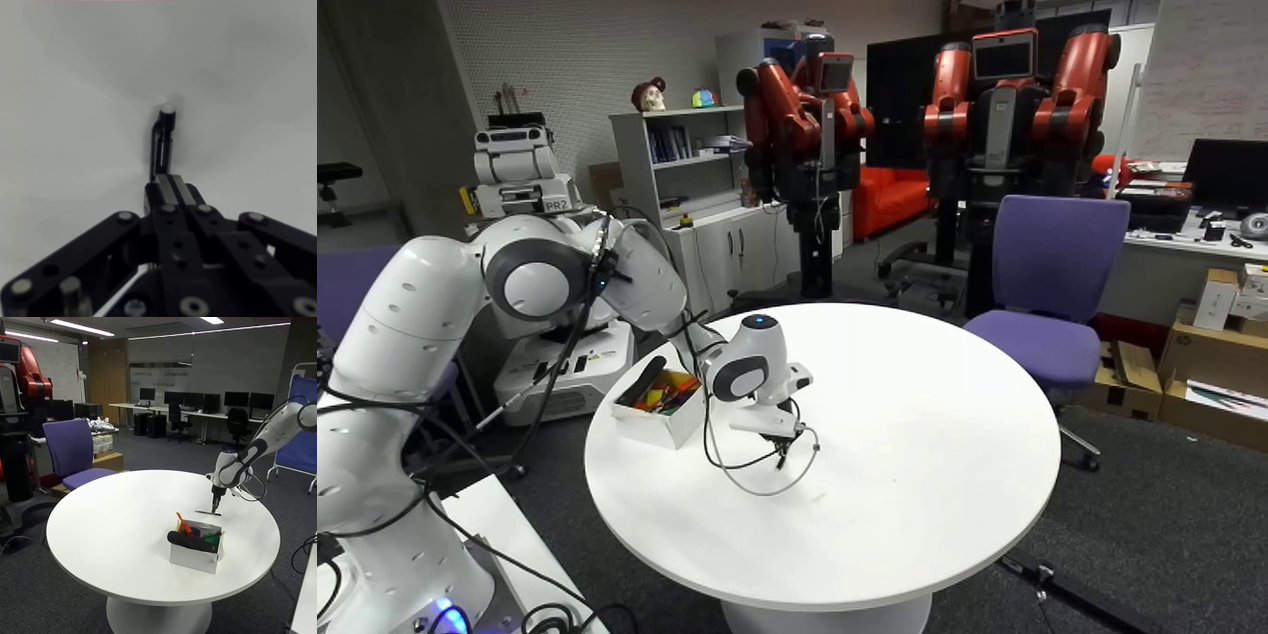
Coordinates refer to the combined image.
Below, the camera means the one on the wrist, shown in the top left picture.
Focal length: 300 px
- Report the depth value at the thin black pen at pixel x=165, y=151. Answer in millimeters. Roughly is fine.
- approximately 169 mm
- I'm checking: point x=149, y=68 further than 90 mm from the camera?
- yes
- Point x=268, y=92 nearer to the lens than point x=28, y=37?
- no
- What distance is point x=28, y=110 from the camera at, in millimeters? Roughly is fine.
- approximately 153 mm
- Please tell me whether point x=91, y=231 or point x=110, y=56 is farther from the camera.
- point x=110, y=56
- How far away from the viewer does point x=198, y=106 sit, in millimeters? Roughly is fine.
- approximately 164 mm
- How far is point x=91, y=231 from the thin black pen at pixel x=165, y=151, in millimeters? Roughly is fine.
- approximately 74 mm
